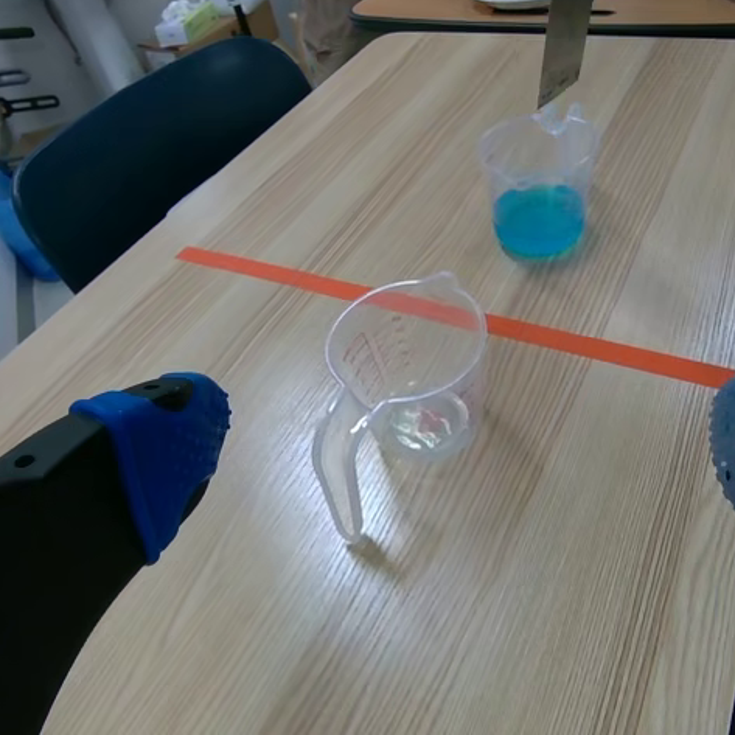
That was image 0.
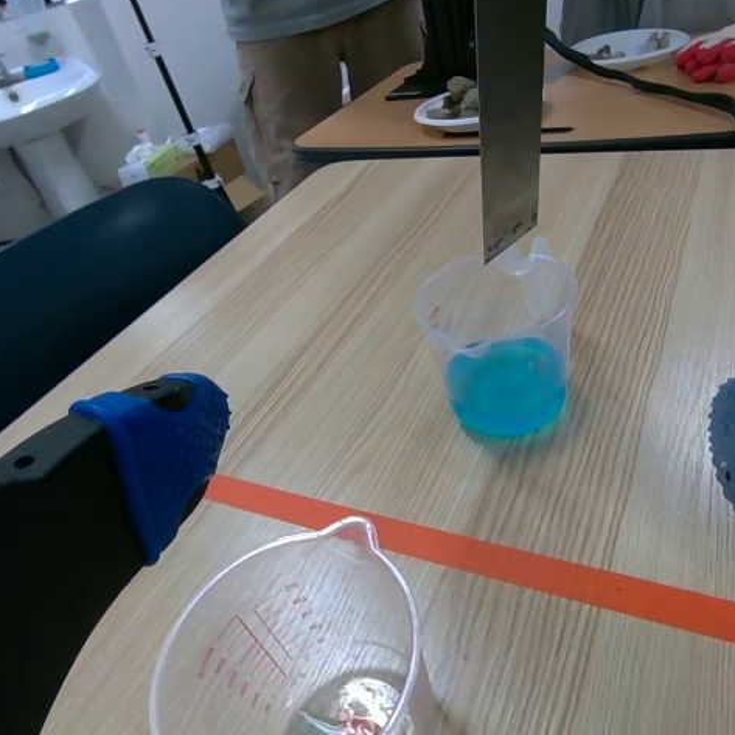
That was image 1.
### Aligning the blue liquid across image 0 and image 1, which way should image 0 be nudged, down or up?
down

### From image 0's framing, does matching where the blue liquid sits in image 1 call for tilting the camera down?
no

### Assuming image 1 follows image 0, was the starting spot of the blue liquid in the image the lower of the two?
no

